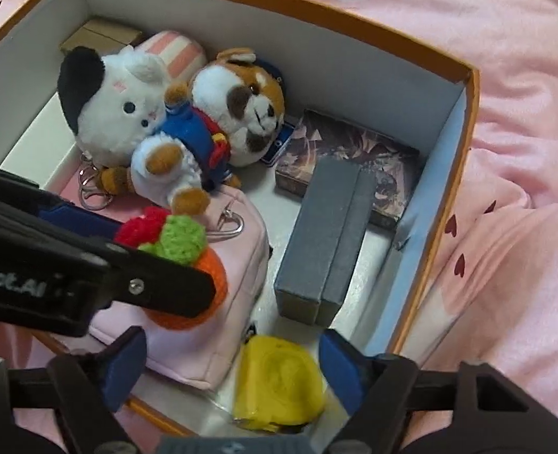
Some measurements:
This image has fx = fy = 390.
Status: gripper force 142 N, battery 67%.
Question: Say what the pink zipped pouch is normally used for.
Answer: It is normally used for holding and carrying small items.

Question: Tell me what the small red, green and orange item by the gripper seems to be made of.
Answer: It seems to be made of yarn.

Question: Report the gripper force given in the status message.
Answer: 142 N

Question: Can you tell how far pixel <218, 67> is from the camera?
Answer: 23.3 cm.

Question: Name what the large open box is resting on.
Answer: Pink fabric with small dark hearts.

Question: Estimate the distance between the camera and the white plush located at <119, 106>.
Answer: 22.5 cm.

